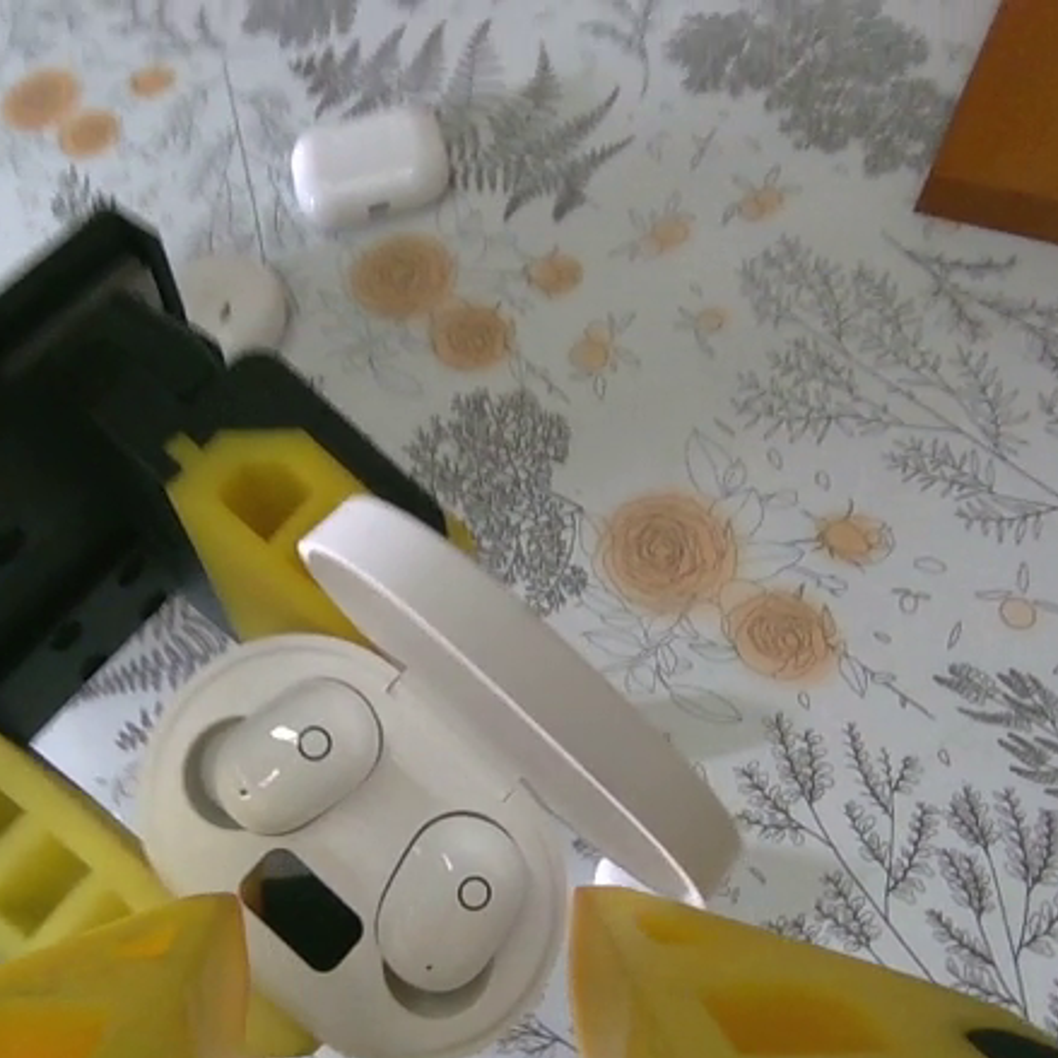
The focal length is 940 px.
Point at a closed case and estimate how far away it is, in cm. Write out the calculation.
Position in the image: (367, 165)
Edges: (294, 188), (443, 149)
Size in the image = √((443 - 294)² + (188 - 149)²) = 154 px
Real size ≈ 5.8 cm
Distance from the camera = focal length · real size / size in the image = 940 · 5.8 / 154 = 35.4 cm
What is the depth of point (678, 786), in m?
0.094
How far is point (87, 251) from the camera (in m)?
0.140
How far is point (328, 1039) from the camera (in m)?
0.112
